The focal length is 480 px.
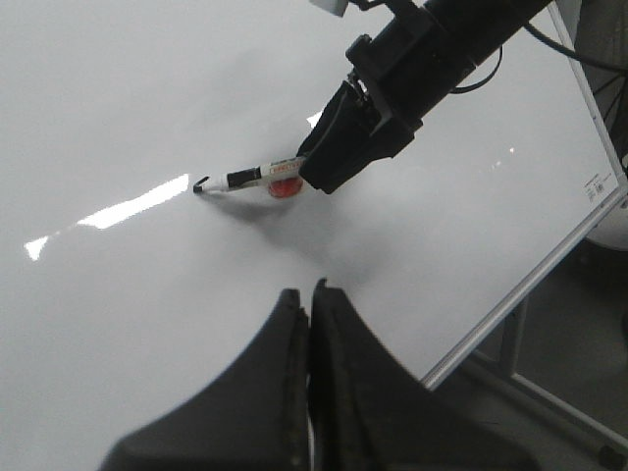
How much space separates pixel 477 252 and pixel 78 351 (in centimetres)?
41.0

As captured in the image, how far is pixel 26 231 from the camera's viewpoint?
1.072 ft

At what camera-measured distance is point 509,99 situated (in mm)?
607

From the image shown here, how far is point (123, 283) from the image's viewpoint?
13.97 inches

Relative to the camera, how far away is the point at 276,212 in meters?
0.429

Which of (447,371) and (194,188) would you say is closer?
(194,188)

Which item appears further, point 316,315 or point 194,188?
point 194,188

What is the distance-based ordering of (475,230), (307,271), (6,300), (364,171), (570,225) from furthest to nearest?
1. (570,225)
2. (475,230)
3. (364,171)
4. (307,271)
5. (6,300)

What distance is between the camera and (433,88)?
0.315 m

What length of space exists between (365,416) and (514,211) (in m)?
0.572

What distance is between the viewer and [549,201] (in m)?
0.627

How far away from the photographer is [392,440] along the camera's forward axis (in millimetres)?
62

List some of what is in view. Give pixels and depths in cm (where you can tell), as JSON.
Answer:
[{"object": "board", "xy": [118, 119], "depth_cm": 36.9}, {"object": "stand leg", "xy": [511, 343]}]

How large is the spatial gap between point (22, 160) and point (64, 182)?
0.095 feet

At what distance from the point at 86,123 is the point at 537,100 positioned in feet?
1.795

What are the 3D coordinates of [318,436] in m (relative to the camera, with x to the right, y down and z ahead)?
(0.001, 0.045, 0.099)

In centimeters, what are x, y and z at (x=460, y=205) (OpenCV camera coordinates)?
(16.3, -0.9, 54.0)

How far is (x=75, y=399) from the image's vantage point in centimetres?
32.8
